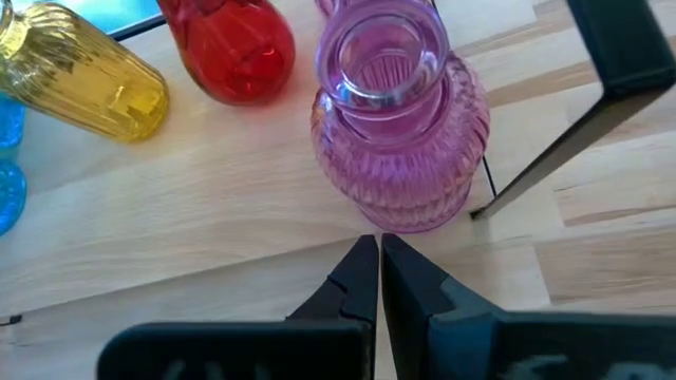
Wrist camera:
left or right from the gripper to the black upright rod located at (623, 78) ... Right
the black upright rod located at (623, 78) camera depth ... 5.9 cm
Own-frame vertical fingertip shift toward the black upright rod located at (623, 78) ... Up
